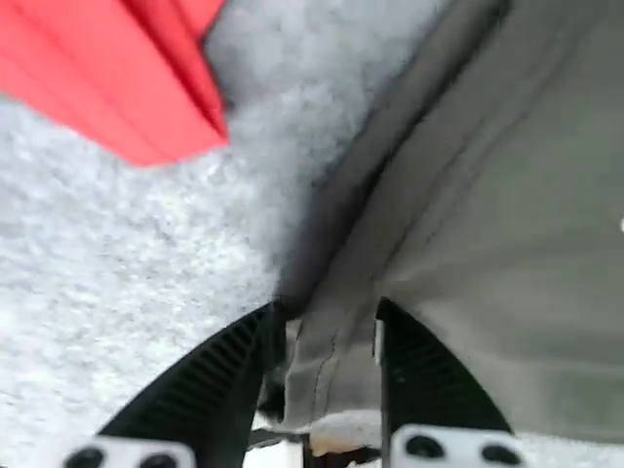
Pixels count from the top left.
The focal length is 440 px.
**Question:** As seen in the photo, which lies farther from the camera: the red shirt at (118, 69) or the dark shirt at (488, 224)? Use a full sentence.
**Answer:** Comparing the red shirt at (118, 69) with the dark shirt at (488, 224), the object at greater depth is the dark shirt.

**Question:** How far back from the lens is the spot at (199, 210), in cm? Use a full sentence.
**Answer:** In camera coordinates, the spot at (199, 210) has a depth of 10.7 cm.

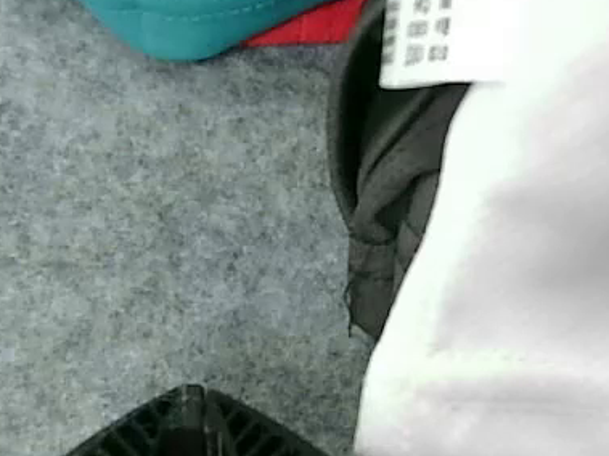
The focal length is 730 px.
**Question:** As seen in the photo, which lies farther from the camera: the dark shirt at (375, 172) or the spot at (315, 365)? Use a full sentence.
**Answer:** Comparing the dark shirt at (375, 172) with the spot at (315, 365), the object at greater depth is the spot at (315, 365).

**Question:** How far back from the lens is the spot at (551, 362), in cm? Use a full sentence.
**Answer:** In camera coordinates, the spot at (551, 362) has a depth of 10.1 cm.

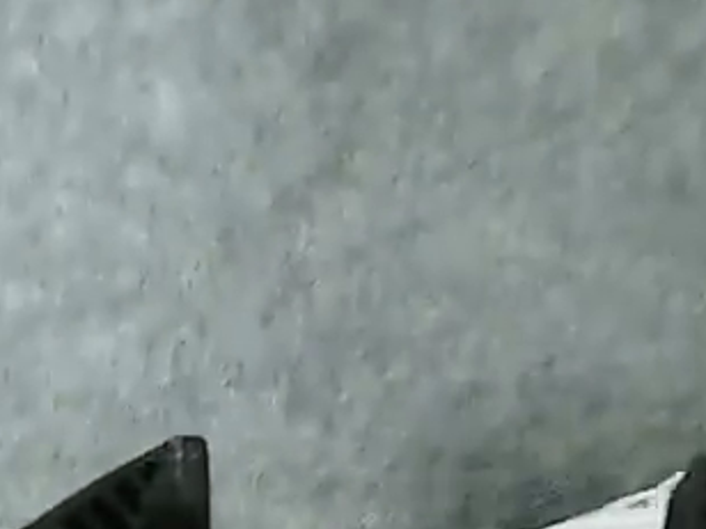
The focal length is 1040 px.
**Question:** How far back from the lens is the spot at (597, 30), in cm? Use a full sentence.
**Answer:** In camera coordinates, the spot at (597, 30) has a depth of 19.0 cm.

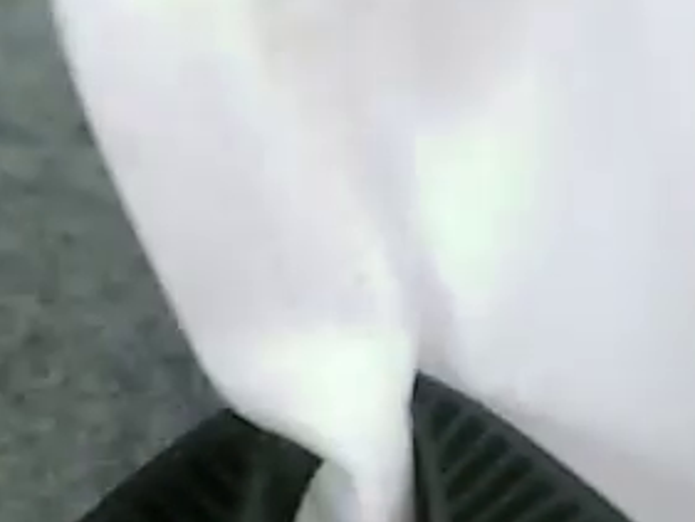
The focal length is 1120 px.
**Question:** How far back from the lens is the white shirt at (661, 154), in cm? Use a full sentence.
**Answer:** In camera coordinates, the white shirt at (661, 154) has a depth of 12.3 cm.

